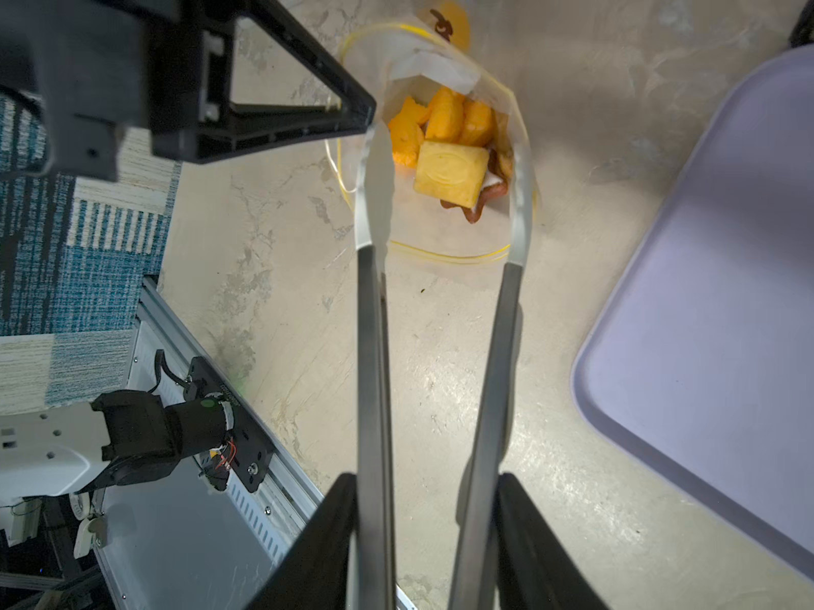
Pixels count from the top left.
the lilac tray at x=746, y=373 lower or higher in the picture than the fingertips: Higher
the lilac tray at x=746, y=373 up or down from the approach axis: Down
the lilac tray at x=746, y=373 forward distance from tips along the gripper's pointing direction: 9.6 centimetres
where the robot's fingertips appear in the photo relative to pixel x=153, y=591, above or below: Above
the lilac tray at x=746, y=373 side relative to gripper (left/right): Right
